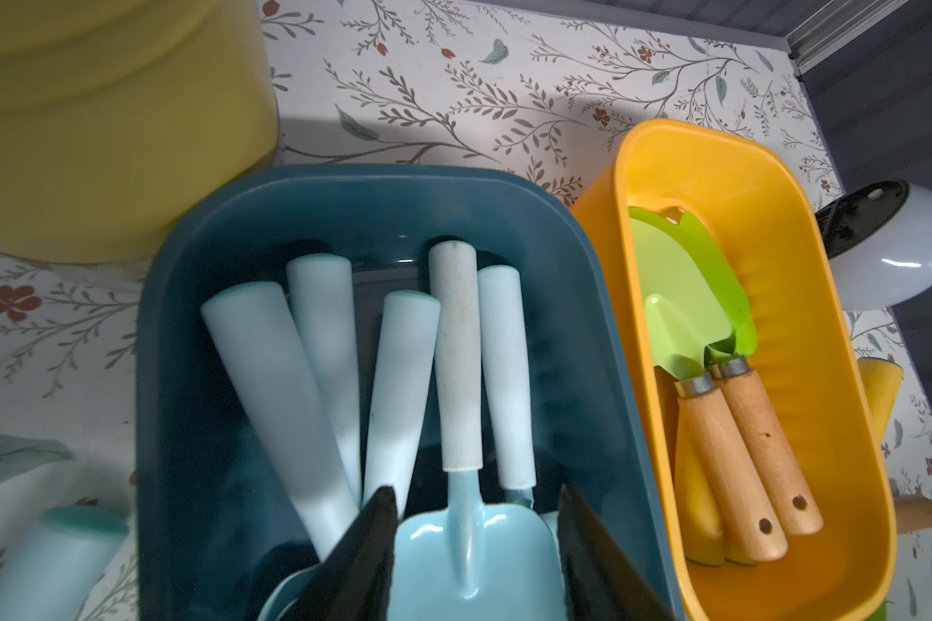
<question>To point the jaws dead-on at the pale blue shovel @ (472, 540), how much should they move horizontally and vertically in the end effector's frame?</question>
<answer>Left: 0.1 centimeters and down: 5.2 centimeters</answer>
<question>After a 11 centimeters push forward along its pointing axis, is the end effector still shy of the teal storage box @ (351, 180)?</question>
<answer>No</answer>
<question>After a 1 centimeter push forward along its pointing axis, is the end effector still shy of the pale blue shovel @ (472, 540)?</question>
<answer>Yes</answer>
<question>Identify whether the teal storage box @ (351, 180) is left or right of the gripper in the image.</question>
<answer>Left</answer>
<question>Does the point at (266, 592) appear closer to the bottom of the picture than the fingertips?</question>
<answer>Yes</answer>
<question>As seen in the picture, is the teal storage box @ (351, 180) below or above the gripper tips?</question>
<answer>Above</answer>
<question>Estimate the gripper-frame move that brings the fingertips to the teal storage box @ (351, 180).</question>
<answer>Left: 4.4 centimeters, up: 6.6 centimeters and forward: 7.1 centimeters</answer>
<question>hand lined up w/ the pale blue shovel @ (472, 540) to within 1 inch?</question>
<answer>No</answer>
